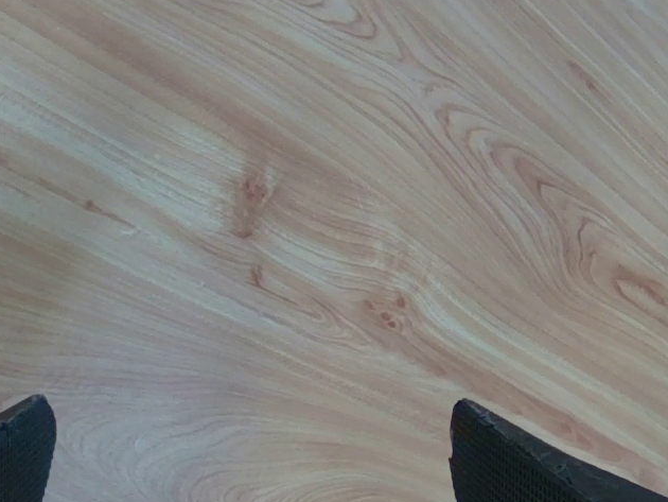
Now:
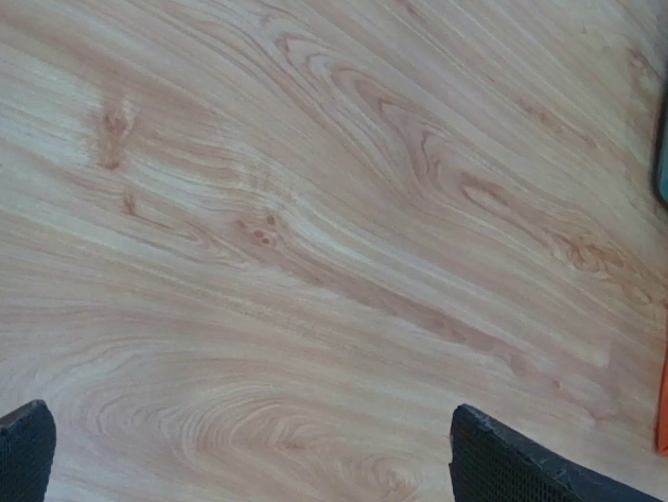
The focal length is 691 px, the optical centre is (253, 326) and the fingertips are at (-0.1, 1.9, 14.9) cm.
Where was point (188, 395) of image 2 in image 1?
[285, 477]
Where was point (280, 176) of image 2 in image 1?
[418, 257]
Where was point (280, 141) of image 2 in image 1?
[424, 219]
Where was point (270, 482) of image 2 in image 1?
out of view
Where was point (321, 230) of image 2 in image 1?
[453, 317]
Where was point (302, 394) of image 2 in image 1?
[405, 488]
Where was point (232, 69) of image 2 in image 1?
[385, 140]
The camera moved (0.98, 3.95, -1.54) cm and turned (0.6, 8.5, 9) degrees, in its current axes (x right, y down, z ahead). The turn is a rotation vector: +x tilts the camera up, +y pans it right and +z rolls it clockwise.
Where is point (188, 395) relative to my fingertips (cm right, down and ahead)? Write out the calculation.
In image 1: (285, 477)
Lens distortion: small
Corrected for the turn = (285, 477) rotated by (-0.6, -8.5, -9) degrees = (207, 486)
Parallax in y = 486 - 395 = 91 px
Pixels from centre = 486 - 326 = 160 px
Depth = (focal length * move down - pixels from centre * move ahead) / parallax = (691 * 3.95 - 160 * (-1.54)) / 91 = (2729.45 - (-246.4)) / 91 = 2975.85 / 91 = 32.7 cm
Right of the camera = (x - centre x) * depth / focal length = (188 - 253) * 32.7 / 691 = -3.1 cm
Down from the camera = (y - centre y) * depth / focal length = (395 - 326) * 32.7 / 691 = 3.3 cm
From the fingertips = (right, down, depth) - fingertips = (-3.1, 3.3, 32.7) - (-0.1, 1.9, 14.9) = (-3.0, 1.4, 17.8) cm
Between the fingers? no
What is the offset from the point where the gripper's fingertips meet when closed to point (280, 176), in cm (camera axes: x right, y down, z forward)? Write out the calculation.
In image 1: (418, 257)
Lens distortion: small
Corrected for the turn = (418, 257) rotated by (-0.6, -8.5, -9) degrees = (301, 249)
Parallax in y = 249 - 176 = 73 px
Pixels from centre = 249 - 326 = -77 px
Depth = (focal length * move down - pixels from centre * move ahead) / parallax = (691 * 3.95 - (-77) * (-1.54)) / 73 = (2729.45 - 118.58) / 73 = 2610.87 / 73 = 35.8 cm
Right of the camera = (x - centre x) * depth / focal length = (280 - 253) * 35.8 / 691 = 1.4 cm
Down from the camera = (y - centre y) * depth / focal length = (176 - 326) * 35.8 / 691 = -7.8 cm
From the fingertips = (right, down, depth) - fingertips = (1.4, -7.8, 35.8) - (-0.1, 1.9, 14.9) = (1.5, -9.7, 20.9) cm
Between the fingers? no
